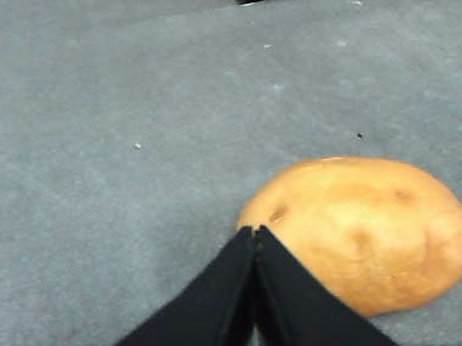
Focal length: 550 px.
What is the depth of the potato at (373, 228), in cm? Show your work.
Actual span ~ 7.6 cm
Endpoints: (288, 168), (454, 286)
Span in the image = sqrt((454 - 288)**2 + (286 - 168)**2) = 204 px
Distance = focal length * actual span / span in the image = 550 * 7.6 / 204 = 20.5 cm
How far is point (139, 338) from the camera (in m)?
0.08
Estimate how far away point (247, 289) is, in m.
0.11
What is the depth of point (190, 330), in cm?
8.4
